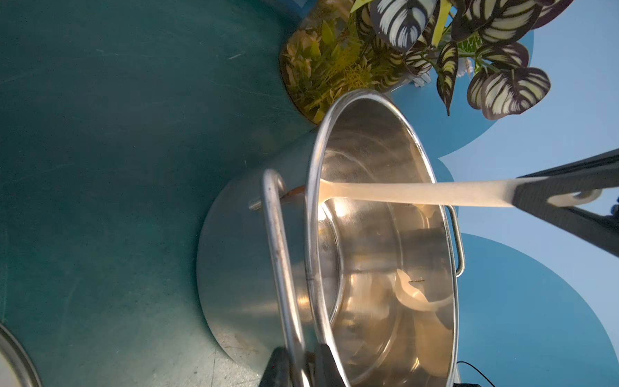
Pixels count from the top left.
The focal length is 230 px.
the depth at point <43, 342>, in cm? About 14.4 cm.
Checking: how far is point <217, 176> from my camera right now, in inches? Roughly 10.1 in from the viewpoint.
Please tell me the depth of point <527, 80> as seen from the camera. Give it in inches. Around 9.7 in.
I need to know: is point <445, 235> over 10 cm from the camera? Yes.
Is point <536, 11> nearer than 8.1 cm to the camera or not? No.
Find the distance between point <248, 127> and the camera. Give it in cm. That's 30.2 cm.
